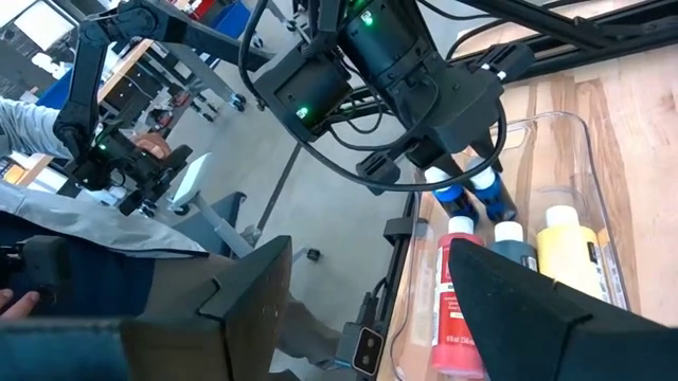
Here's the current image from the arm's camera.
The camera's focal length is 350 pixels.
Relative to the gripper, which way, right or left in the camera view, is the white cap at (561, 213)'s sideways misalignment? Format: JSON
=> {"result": "right"}
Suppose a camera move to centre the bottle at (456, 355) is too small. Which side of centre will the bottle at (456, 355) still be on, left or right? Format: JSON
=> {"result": "right"}
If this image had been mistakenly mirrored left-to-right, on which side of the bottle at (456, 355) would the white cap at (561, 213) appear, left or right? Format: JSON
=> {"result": "left"}
